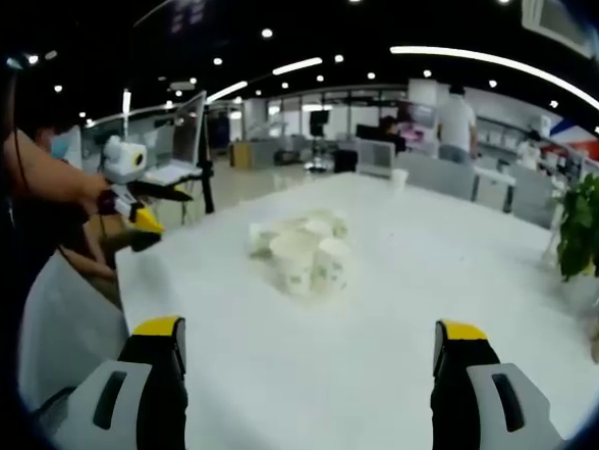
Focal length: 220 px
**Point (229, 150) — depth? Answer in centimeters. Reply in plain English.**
From the viewpoint of this photo, point (229, 150) is 502.2 cm away.

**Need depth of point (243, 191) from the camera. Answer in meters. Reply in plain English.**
Point (243, 191) has a depth from the camera of 3.615 m.

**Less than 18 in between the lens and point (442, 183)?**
no

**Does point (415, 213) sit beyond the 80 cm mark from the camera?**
no

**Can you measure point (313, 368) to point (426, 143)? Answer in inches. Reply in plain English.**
Point (426, 143) lies at a distance from point (313, 368) of about 122.3 in.

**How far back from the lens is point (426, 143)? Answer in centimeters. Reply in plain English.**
The range from the camera to point (426, 143) is 245.1 cm.

